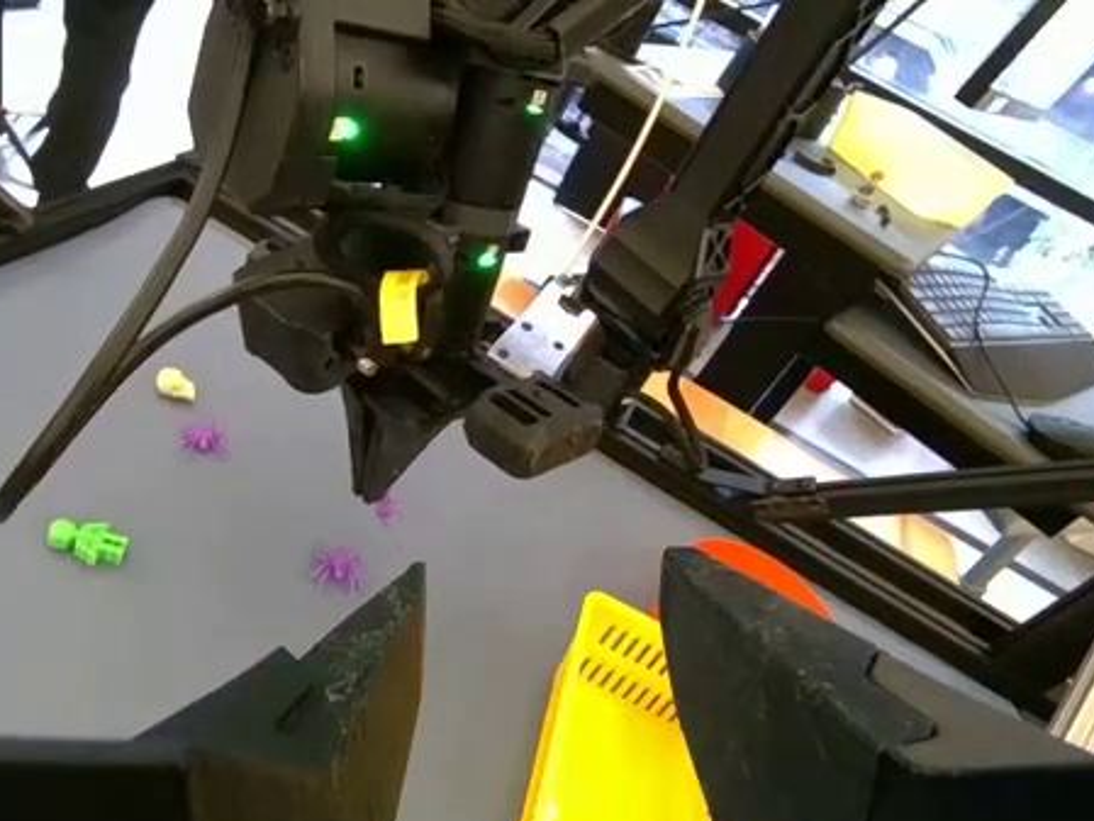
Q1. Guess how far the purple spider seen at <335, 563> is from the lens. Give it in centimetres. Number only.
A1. 42.3

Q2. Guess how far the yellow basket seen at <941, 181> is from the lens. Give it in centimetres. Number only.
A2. 90.3

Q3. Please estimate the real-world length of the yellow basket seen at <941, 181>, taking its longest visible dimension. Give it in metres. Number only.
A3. 0.198

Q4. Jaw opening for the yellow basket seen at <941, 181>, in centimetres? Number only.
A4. 9.2

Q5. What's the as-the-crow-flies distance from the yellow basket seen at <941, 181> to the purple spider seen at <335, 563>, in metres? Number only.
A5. 0.873

